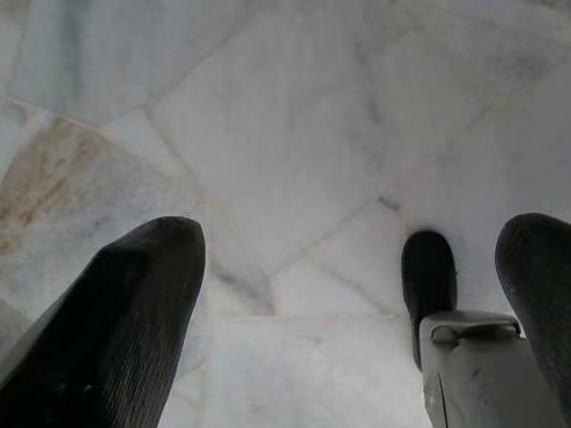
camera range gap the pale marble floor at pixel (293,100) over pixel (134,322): 612 millimeters
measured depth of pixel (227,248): 713 millimeters
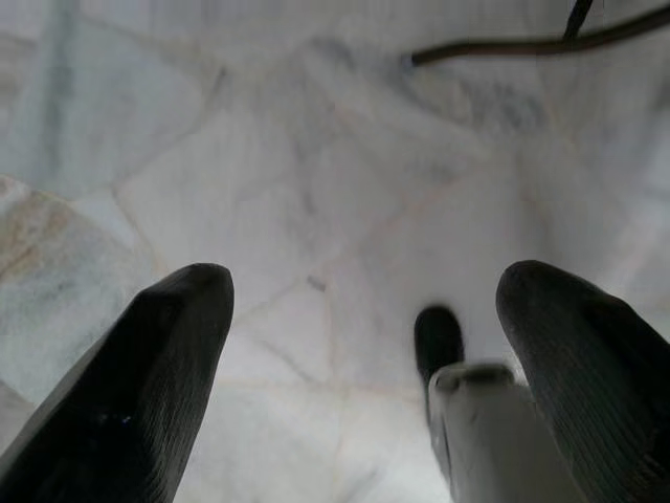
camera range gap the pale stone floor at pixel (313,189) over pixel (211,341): 602 millimeters
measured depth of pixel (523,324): 90 millimeters
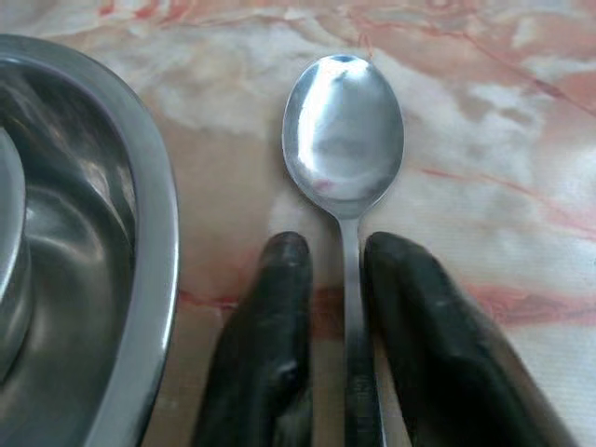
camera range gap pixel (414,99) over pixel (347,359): 57 millimeters
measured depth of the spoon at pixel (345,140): 136 millimeters
